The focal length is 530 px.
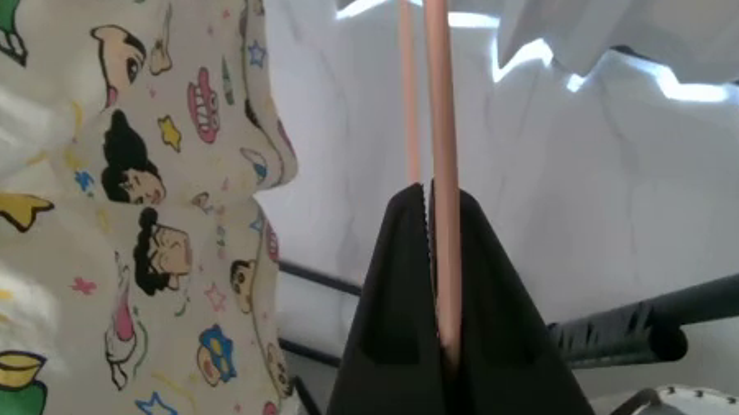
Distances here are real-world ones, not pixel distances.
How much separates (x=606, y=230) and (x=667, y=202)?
5.68 inches

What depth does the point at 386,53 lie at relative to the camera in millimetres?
1195

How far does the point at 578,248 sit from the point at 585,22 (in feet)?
1.475

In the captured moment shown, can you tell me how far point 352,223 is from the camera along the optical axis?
1113 mm

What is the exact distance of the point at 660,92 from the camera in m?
1.131

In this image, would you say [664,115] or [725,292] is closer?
[725,292]

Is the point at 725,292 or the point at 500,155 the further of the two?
the point at 500,155

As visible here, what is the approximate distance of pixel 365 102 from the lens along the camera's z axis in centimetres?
117.5

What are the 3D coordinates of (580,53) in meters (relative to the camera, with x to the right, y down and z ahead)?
(0.442, -0.324, 1.108)

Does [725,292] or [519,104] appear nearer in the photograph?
[725,292]

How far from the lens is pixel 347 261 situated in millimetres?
1094

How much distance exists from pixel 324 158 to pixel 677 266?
763 mm

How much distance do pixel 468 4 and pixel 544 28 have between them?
0.595ft

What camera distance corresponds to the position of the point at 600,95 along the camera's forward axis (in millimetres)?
1138

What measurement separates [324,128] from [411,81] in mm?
217

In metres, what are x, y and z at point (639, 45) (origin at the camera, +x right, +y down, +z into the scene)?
(0.559, -0.337, 1.088)

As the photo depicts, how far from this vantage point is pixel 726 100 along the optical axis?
3.676ft

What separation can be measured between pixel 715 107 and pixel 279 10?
0.987m

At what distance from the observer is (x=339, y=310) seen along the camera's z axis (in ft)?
3.501

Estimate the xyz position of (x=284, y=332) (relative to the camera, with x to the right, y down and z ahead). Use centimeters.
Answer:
(-16.9, 24.8, 106.2)

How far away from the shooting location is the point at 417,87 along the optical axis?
116.8 cm
